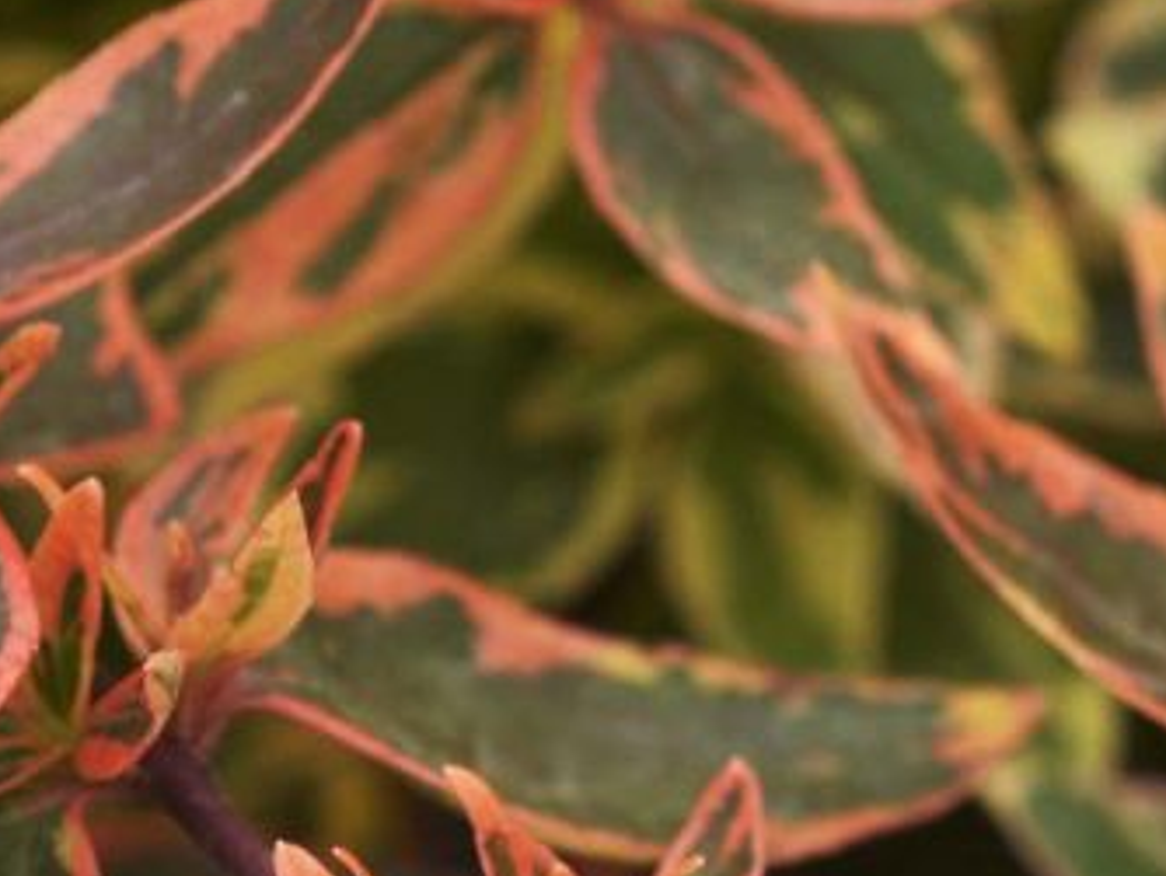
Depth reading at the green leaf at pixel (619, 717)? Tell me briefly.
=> The green leaf at pixel (619, 717) lies at roughly 21.1 cm from the camera.
